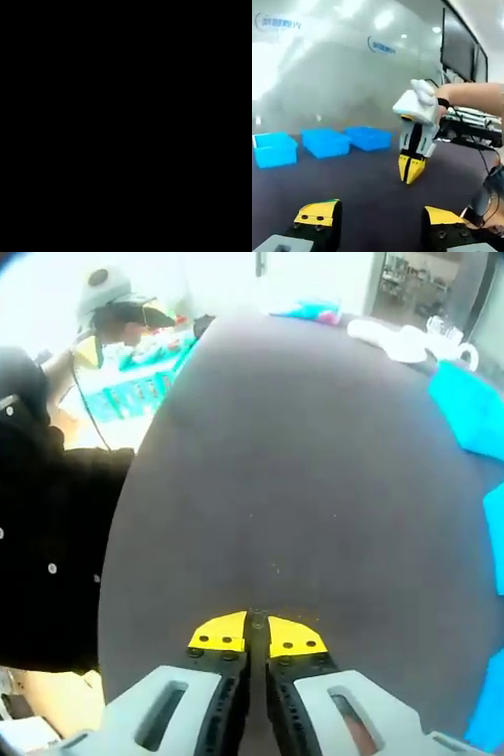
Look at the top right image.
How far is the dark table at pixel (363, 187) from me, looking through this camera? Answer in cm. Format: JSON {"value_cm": 30.5}
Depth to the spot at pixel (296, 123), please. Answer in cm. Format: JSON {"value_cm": 69.7}
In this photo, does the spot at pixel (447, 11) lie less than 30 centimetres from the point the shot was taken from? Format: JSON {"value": false}
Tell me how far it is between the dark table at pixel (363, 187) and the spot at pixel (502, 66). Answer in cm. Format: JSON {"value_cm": 398.7}
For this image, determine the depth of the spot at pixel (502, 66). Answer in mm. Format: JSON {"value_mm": 2654}
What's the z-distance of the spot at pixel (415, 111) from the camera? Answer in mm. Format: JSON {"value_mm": 276}
